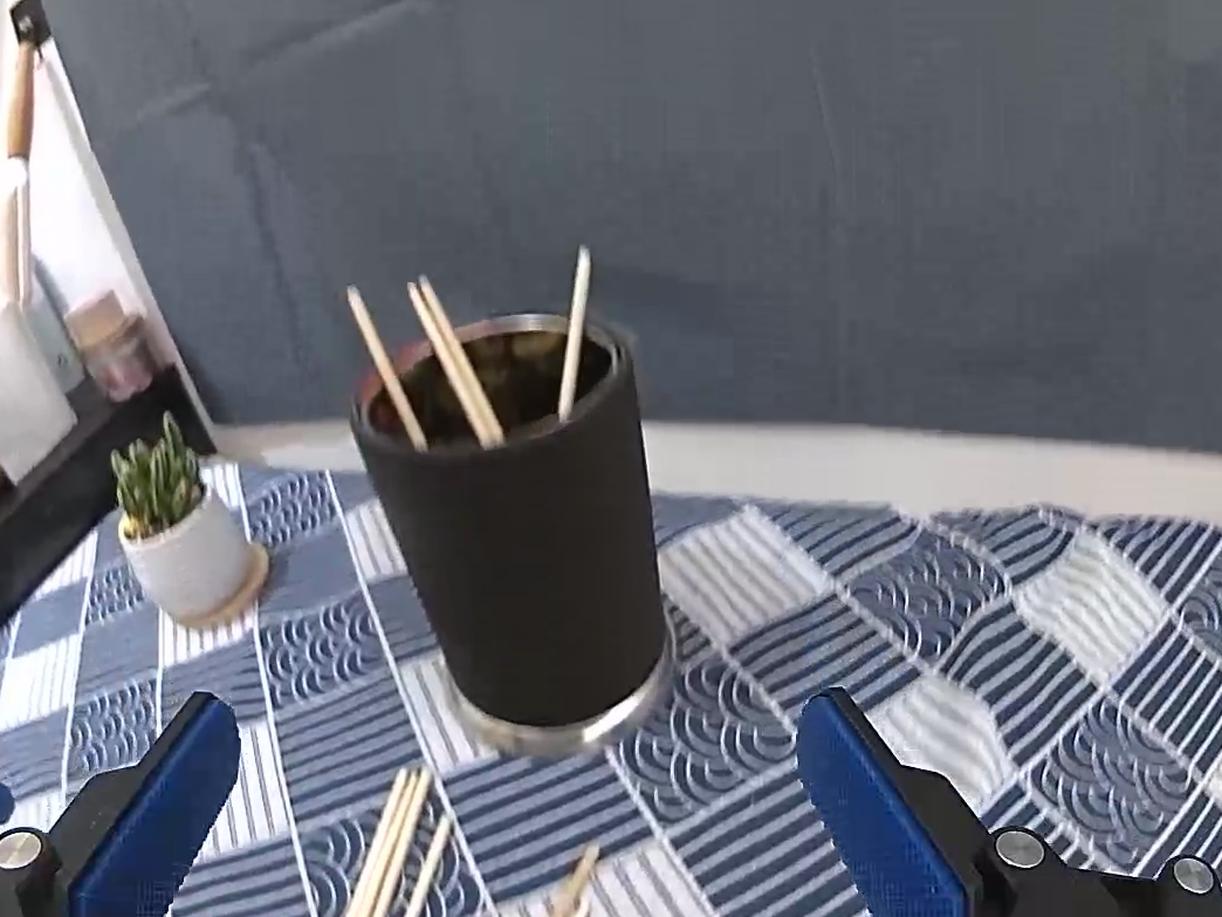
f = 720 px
(1) Suppose the cup gets packed so it sits right over the potted plant. In the photo, does the cup move left or right?
Solution: Left.
(2) Turned a quarter turn counterclockwise, would the cup sit above the potted plant in the picture?
Solution: Yes.
